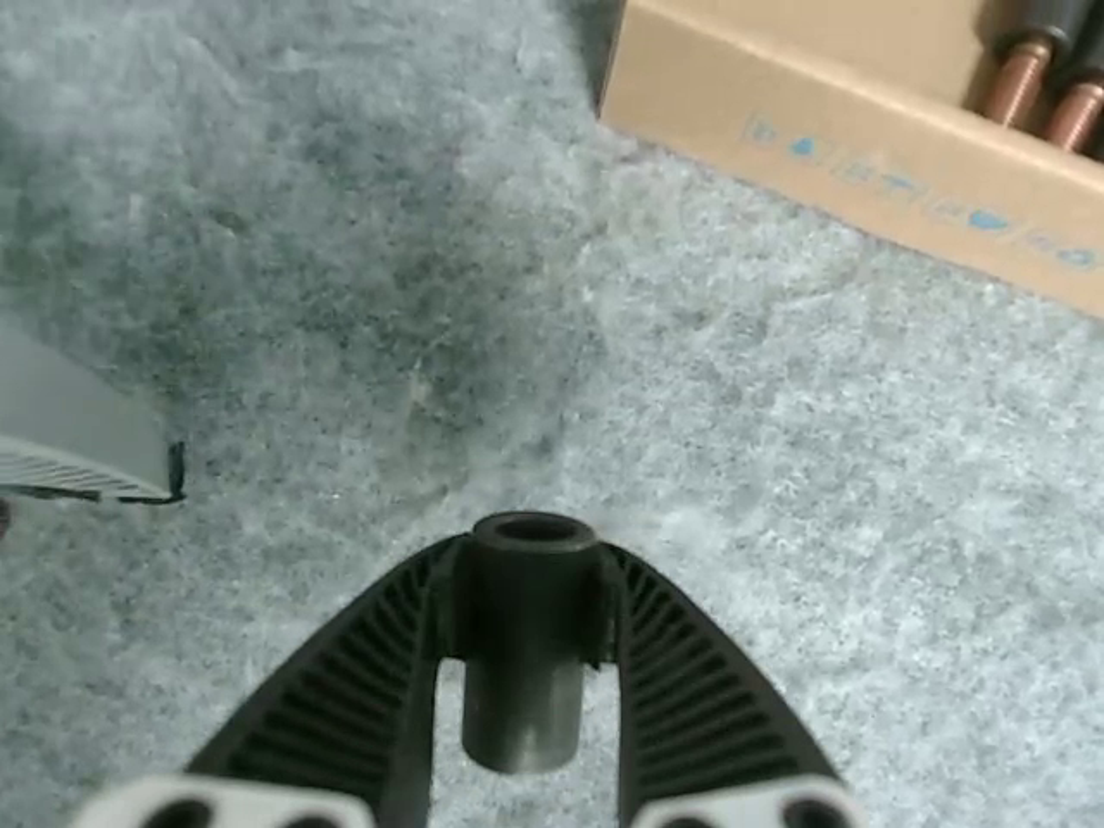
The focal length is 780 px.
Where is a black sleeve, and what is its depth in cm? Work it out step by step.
Location: (521, 664)
Edge pixels: (519, 773), (546, 512)
Span in pixels = sqrt((546 - 519)^2 + (773 - 512)^2) = 262 px
True span ≈ 4.1 cm
Depth = focal length * true span / span in pixels = 780 * 4.1 / 262 = 12.2 cm
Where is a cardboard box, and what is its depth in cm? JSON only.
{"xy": [828, 137], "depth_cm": 16.5}
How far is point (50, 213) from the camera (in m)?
0.179
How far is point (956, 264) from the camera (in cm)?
19.9
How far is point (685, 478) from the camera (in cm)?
18.5
